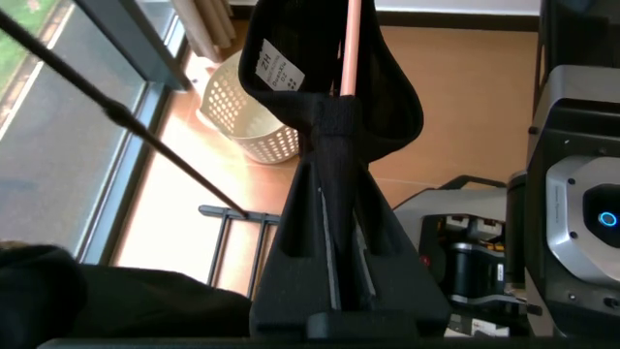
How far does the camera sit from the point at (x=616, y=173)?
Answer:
34.3 cm
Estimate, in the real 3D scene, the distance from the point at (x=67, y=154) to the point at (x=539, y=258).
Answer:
140.4 cm
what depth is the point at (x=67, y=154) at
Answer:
114.8 cm
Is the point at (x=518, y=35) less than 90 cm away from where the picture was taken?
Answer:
No
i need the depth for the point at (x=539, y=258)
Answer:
34.3 cm
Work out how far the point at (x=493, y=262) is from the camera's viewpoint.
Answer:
87.7 cm
